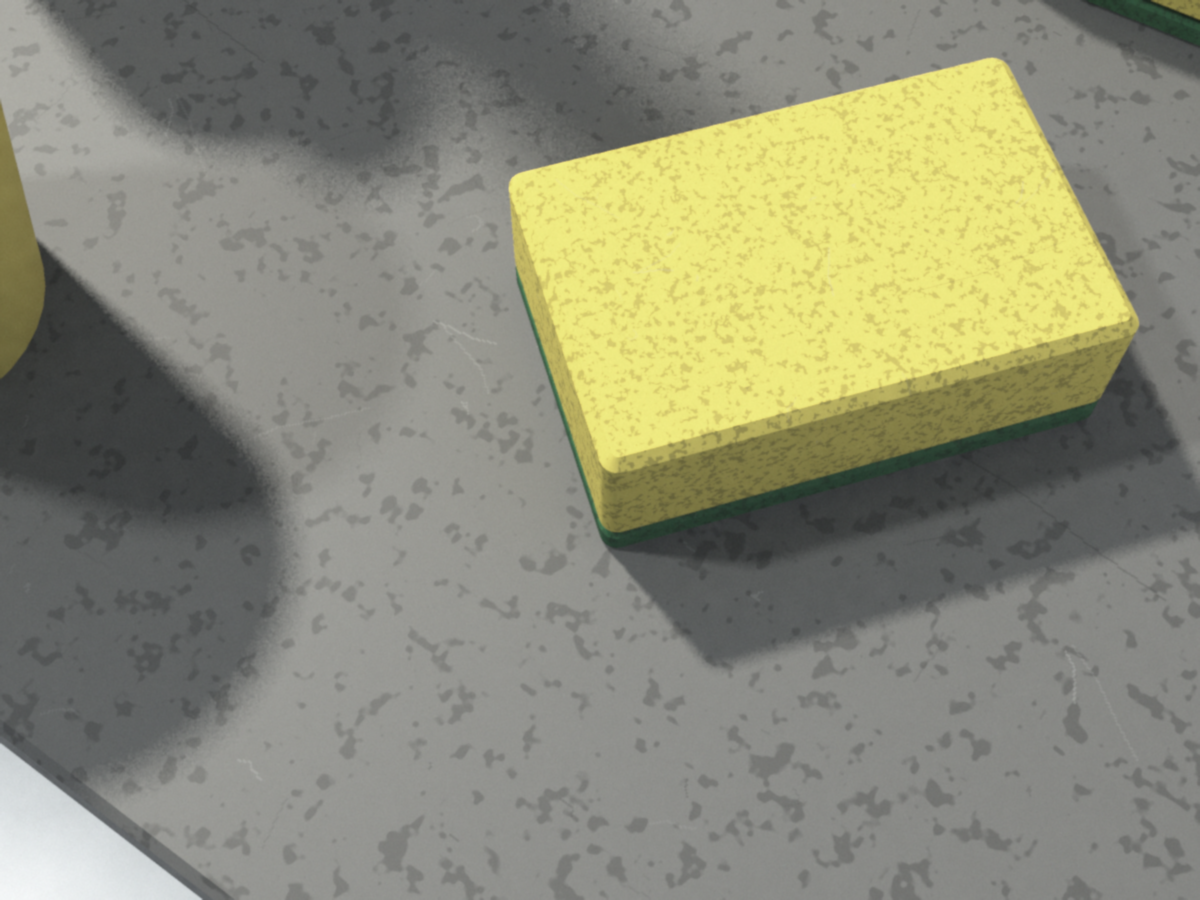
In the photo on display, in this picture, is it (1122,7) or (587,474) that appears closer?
(587,474)

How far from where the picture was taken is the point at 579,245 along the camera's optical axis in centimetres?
30.0

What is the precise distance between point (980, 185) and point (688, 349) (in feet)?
0.21

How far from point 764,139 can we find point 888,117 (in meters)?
0.02

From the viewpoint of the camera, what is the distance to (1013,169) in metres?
0.31

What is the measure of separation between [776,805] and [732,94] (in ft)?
0.49

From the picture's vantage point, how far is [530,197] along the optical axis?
30.5 cm

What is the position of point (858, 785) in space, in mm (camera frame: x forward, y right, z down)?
(291, 44, 57)

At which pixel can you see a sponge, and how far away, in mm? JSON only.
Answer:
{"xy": [813, 298], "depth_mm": 295}

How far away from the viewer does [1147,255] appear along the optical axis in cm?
33.9

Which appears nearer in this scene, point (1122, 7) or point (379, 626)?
point (379, 626)

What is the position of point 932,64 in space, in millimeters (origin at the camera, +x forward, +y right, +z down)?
(361, 70, -81)

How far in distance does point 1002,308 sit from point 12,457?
0.18 meters

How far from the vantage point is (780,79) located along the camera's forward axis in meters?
0.36

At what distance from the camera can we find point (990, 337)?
11.47 inches

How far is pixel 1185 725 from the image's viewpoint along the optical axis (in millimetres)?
296

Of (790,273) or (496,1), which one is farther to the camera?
(496,1)

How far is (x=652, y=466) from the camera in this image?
0.28 m
